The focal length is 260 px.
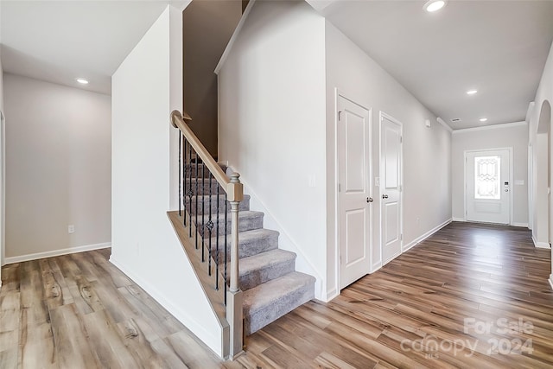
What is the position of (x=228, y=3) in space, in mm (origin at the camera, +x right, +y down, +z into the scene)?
(-763, -2873, 4098)

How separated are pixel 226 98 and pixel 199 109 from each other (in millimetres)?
971

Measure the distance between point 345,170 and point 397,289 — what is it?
138 centimetres

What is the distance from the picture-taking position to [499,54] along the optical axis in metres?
3.19

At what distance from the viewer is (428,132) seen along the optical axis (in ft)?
17.7

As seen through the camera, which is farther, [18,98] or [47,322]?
[18,98]

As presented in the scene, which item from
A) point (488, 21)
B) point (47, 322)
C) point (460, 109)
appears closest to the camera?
point (47, 322)

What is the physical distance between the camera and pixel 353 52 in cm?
293

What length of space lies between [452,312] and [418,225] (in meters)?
2.78

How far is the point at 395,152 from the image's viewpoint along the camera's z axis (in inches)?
151

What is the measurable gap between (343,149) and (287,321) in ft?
5.65

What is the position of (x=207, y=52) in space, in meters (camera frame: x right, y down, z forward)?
(-1.12, -2.16, 4.22)

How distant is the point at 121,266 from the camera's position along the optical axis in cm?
333

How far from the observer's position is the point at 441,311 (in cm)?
228

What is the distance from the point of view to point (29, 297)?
2.55 m

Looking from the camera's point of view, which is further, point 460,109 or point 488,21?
point 460,109

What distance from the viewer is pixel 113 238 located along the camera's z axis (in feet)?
11.8

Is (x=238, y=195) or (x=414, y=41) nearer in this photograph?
(x=238, y=195)

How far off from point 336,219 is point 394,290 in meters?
1.00

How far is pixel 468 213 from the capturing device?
24.2ft

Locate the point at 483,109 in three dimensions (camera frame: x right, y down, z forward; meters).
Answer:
(4.44, -1.61, 5.53)

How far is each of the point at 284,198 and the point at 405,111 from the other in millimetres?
2816

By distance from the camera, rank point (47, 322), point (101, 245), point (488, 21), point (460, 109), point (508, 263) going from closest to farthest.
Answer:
point (47, 322), point (488, 21), point (508, 263), point (101, 245), point (460, 109)
